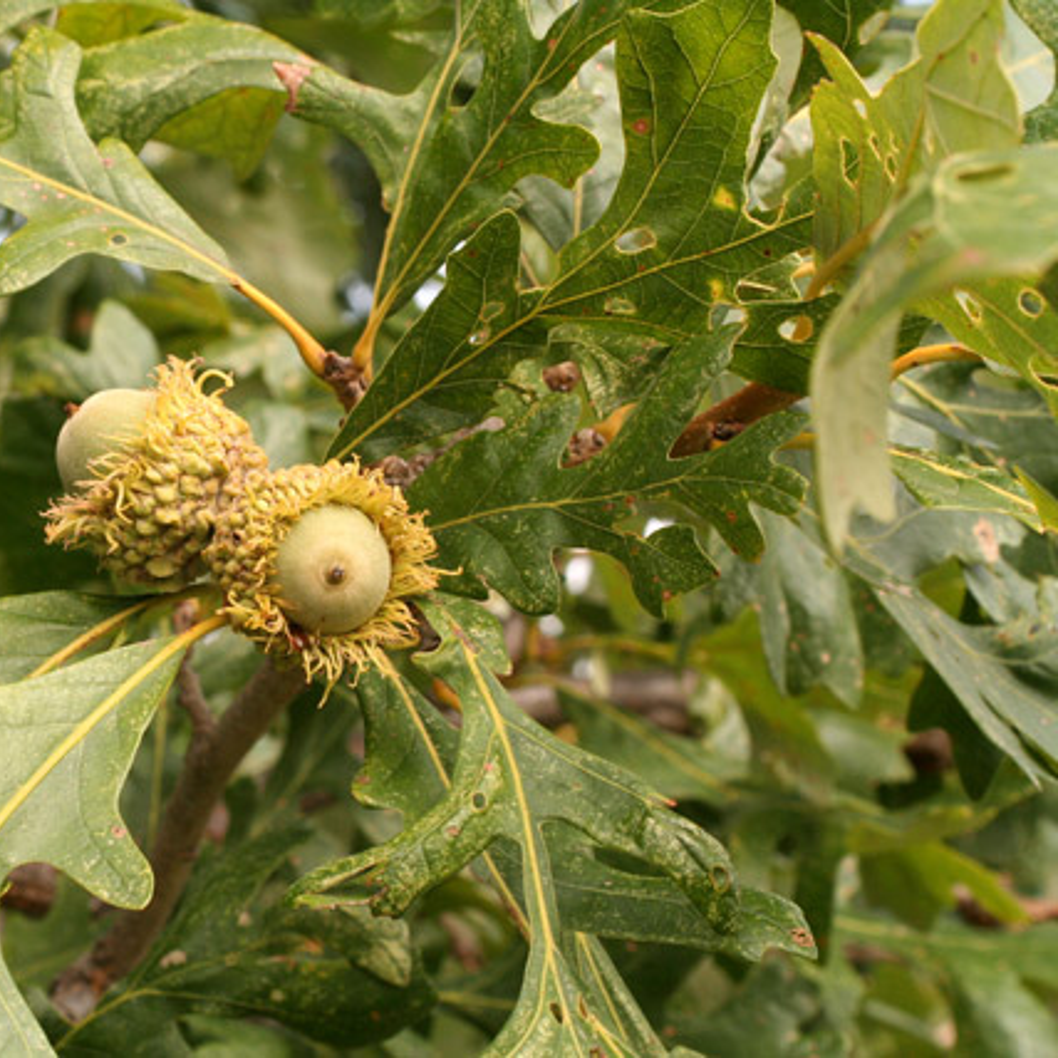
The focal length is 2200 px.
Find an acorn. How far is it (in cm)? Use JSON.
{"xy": [152, 476], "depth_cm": 34.6}
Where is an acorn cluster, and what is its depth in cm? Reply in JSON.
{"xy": [239, 524], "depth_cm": 34.1}
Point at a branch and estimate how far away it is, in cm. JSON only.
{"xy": [179, 836], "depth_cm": 39.9}
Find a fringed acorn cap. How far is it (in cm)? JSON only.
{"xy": [323, 566], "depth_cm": 33.0}
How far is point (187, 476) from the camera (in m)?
0.347
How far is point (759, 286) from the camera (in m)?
0.335
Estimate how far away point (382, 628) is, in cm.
34.5
